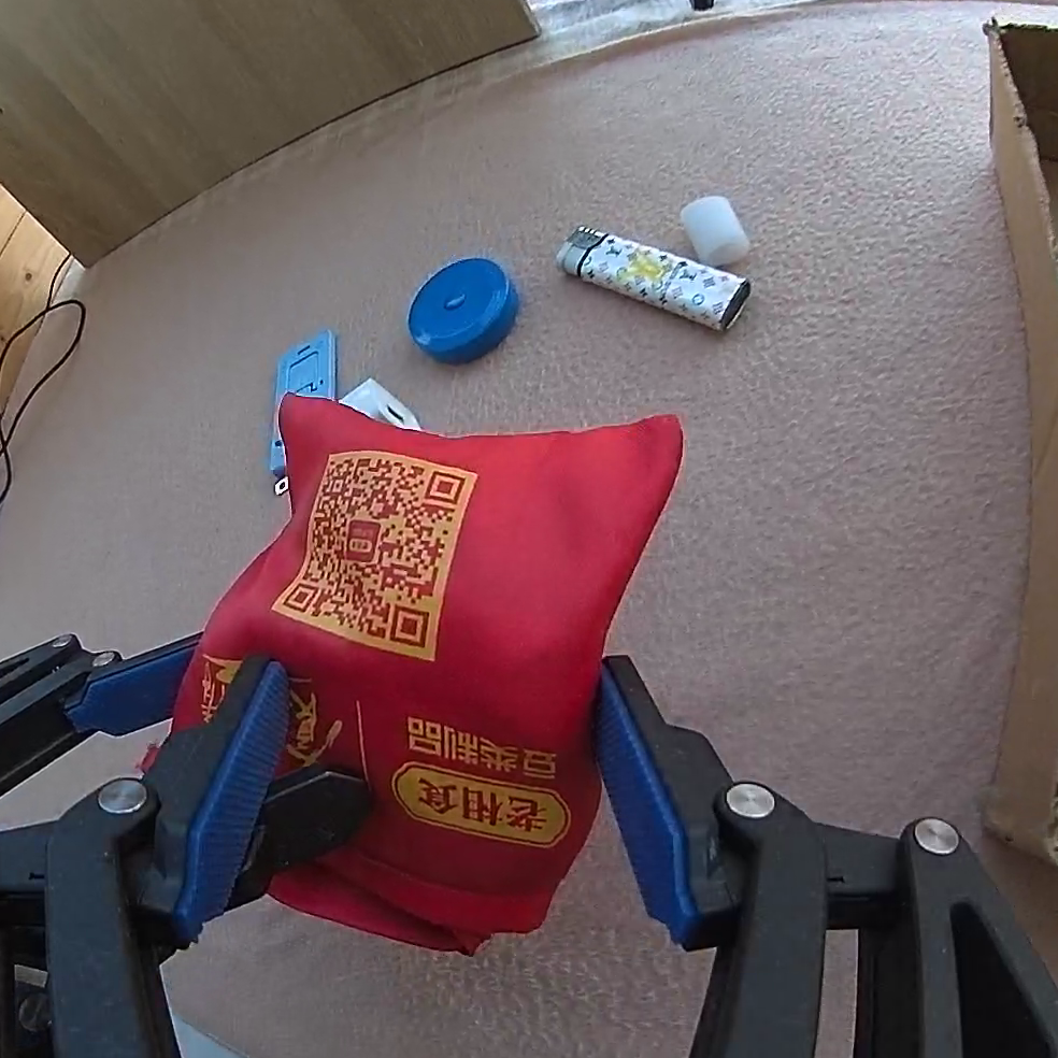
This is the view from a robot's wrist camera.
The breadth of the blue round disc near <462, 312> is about 1.9 inches.
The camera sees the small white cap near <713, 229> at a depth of 8.8 inches.
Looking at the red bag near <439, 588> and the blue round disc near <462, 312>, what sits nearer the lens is the red bag.
